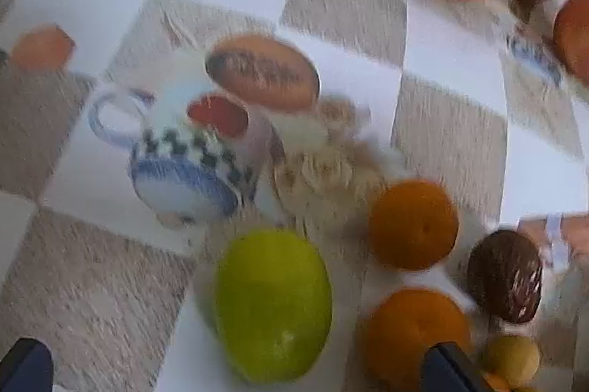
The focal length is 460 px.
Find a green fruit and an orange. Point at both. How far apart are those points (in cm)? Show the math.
Green fruit: at (273, 295), depth: about 13.5 cm
Orange: at (412, 215), depth: about 15.9 cm
Gap across the image: about 5.9 cm
Depth gap = 15.9 - 13.5 = 2.4 cm
Distance = sqrt(gap across the image^2 + depth gap^2) = sqrt(5.9^2 + 2.4^2) = 6.4 cm
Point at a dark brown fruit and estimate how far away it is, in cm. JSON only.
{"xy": [503, 265], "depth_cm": 16.0}
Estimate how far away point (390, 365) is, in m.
0.14
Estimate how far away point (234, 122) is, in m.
0.19
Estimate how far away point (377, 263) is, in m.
0.18
